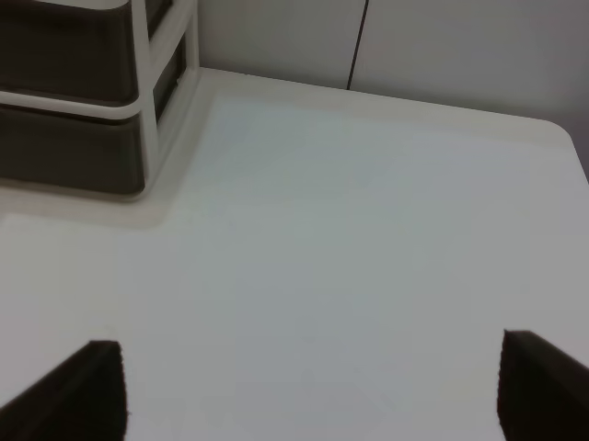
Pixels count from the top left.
Could you check which is nearer to the camera, pixel (96, 254) or pixel (169, 388)?
(1) pixel (96, 254)
(2) pixel (169, 388)
2
Compared with pixel (419, 278), is pixel (322, 410) farther from the camera?
(1) No
(2) Yes
1
is pixel (143, 57) more distant from the lens than pixel (529, 112)
(1) Yes
(2) No
2
Depth reading at pixel (24, 389)?
(1) 0.39 m
(2) 0.22 m
(3) 0.07 m
(4) 0.12 m
1
Could you tell me how far apart pixel (96, 254) and pixel (143, 57) really are?
(1) 0.17 m
(2) 0.08 m
1
